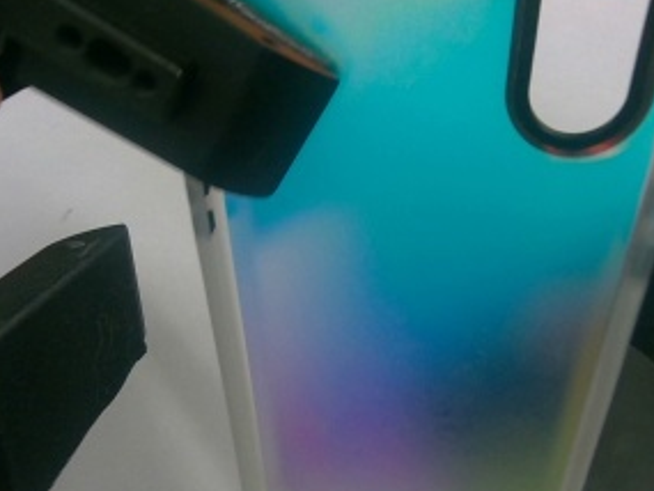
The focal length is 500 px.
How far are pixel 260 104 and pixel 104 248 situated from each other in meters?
0.032

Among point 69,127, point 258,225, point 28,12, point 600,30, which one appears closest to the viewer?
point 28,12

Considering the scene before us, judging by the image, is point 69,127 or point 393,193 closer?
point 393,193

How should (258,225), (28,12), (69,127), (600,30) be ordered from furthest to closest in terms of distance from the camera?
(69,127)
(600,30)
(258,225)
(28,12)

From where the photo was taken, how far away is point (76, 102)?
71 mm

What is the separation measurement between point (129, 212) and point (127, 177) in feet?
0.097

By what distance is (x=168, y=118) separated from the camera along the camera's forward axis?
0.070 meters

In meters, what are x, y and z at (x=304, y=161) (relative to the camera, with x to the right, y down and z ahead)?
(-0.004, -0.013, 0.080)

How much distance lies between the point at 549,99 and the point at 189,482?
26.5cm

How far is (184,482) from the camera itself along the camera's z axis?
0.648 feet

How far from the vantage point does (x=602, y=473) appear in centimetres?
16.0

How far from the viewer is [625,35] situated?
0.296m

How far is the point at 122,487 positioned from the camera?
202 mm

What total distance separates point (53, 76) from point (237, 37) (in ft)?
0.086

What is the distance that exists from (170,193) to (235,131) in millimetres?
236

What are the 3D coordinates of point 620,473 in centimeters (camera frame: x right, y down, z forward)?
(9.7, 7.6, 15.9)

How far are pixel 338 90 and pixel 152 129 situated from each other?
2.7 cm

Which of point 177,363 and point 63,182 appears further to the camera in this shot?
point 63,182

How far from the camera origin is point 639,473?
0.517 feet

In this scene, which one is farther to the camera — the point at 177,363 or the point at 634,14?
the point at 634,14

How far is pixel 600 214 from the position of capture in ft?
0.218

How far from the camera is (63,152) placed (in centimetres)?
33.9

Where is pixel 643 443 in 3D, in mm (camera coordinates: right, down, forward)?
(107, 67, 162)
